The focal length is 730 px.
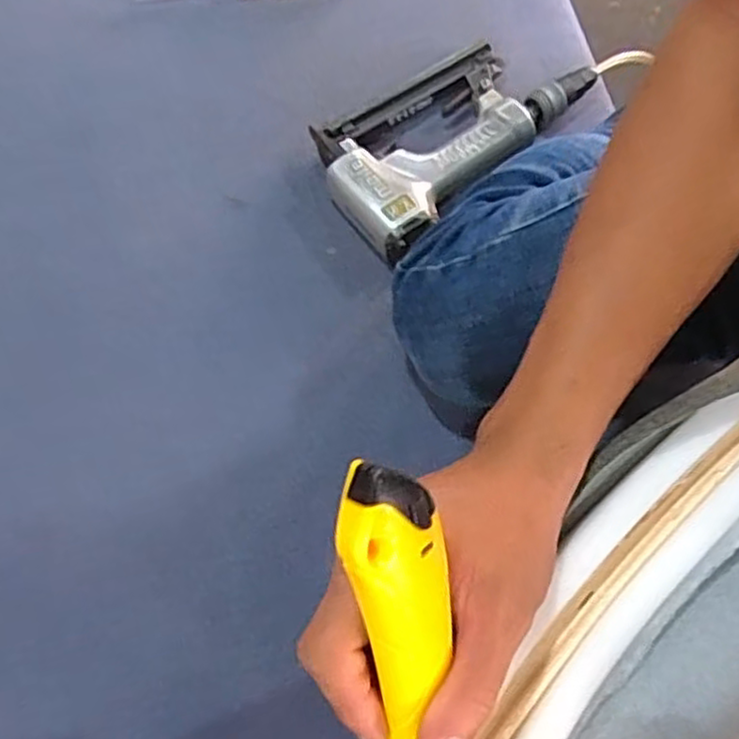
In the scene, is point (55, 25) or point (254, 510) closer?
point (254, 510)

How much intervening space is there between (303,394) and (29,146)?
1.065 ft

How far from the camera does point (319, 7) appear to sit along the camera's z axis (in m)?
0.686

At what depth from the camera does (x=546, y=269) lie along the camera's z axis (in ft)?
1.479

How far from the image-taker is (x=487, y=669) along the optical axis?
0.246 metres

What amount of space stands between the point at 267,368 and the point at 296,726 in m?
0.250

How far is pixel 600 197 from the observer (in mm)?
320

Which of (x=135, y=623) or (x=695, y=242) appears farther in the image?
(x=135, y=623)

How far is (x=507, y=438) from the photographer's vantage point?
0.967 ft

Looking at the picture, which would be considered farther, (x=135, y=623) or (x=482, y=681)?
(x=135, y=623)

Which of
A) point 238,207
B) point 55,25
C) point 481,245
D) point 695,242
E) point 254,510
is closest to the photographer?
point 695,242

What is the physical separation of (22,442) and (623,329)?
0.424 metres

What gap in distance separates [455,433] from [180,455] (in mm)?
198

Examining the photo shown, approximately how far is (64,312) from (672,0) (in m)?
1.567

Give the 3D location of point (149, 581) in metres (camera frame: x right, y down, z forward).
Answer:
(-0.145, 0.146, 0.507)

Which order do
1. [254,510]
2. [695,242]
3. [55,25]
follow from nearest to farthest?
[695,242]
[254,510]
[55,25]

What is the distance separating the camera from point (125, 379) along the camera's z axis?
21.83 inches

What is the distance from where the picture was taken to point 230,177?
62.8 cm

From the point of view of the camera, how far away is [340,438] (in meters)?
0.540

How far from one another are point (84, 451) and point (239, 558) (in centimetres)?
13.3

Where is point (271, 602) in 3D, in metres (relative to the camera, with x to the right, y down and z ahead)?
(-0.063, 0.161, 0.500)

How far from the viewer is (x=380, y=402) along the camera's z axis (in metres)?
0.546

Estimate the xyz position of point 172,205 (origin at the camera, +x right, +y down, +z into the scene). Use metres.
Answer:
(-0.154, -0.130, 0.622)
